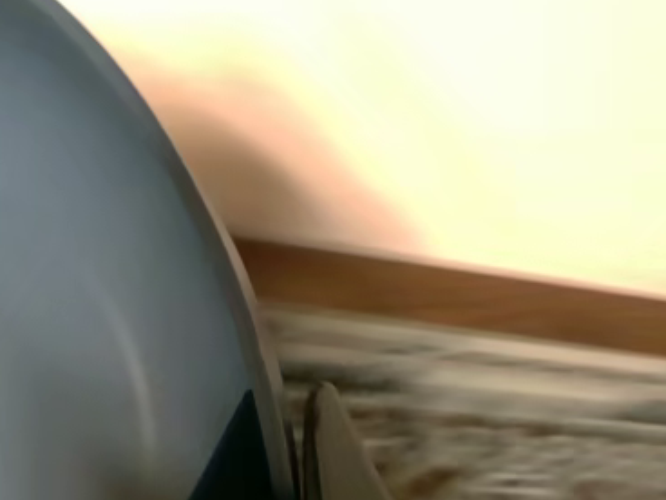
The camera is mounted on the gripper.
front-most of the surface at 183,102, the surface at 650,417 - the surface at 183,102
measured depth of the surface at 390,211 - 43.6 centimetres
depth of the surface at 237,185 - 39.9 centimetres
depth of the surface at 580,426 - 44.0 centimetres
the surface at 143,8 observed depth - 28.9 centimetres
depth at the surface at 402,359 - 39.5 centimetres
